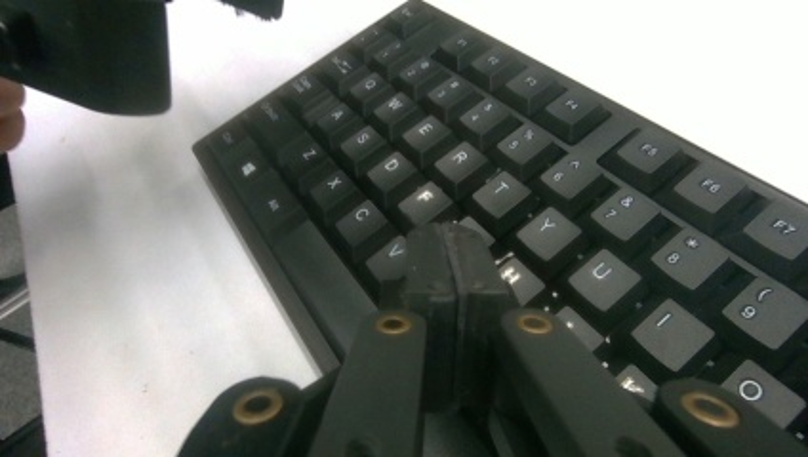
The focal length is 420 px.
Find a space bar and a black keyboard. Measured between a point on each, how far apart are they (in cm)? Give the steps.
Space bar: pixel (332, 294), depth ~ 12.5 cm
Black keyboard: pixel (427, 128), depth ~ 14.8 cm
Gap in the image plane ~ 6.3 cm
Depth gap = 14.8 - 12.5 = 2.3 cm
Total distance = sqrt(gap in the image plane**2 + depth gap**2) = sqrt(6.3**2 + 2.3**2) = 6.7 cm
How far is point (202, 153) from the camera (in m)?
0.175
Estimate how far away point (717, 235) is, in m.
0.109
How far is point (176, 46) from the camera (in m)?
0.254
